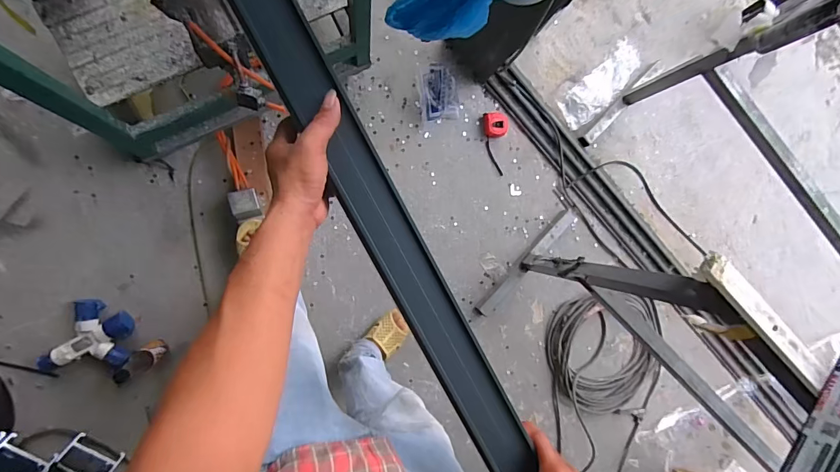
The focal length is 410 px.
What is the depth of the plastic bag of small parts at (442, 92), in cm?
128.5
